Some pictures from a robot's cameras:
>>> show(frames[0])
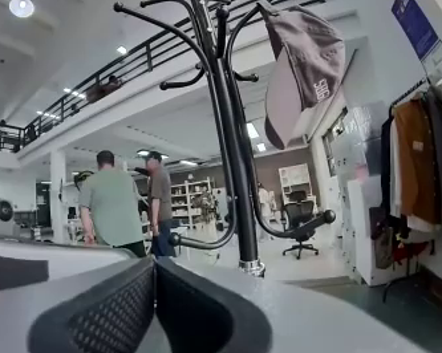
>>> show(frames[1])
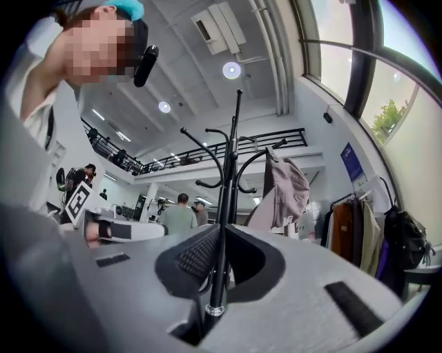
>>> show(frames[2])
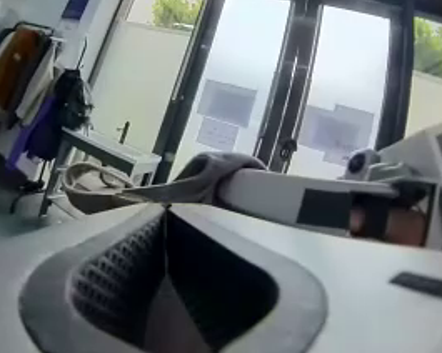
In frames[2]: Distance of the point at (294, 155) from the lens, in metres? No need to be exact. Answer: roughly 1.8 m
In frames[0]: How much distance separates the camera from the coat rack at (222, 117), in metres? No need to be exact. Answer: roughly 0.4 m
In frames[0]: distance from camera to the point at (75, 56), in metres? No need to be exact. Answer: roughly 3.4 m
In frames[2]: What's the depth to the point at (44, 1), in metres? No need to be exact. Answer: roughly 1.8 m
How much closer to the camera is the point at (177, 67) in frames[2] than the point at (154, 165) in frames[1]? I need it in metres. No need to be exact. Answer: 3.2 m
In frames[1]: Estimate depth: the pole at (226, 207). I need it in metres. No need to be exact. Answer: roughly 0.3 m
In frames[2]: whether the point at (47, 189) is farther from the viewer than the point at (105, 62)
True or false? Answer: false
